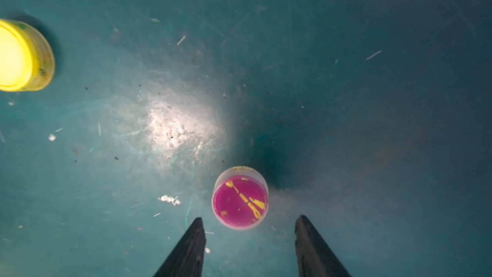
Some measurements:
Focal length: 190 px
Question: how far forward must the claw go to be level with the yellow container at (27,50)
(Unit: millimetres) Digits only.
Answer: 35

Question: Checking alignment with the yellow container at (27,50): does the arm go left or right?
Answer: left

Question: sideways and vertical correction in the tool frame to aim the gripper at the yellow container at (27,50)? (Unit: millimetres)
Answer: 111 to the left; 77 up

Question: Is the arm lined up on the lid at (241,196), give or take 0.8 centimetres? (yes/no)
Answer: no

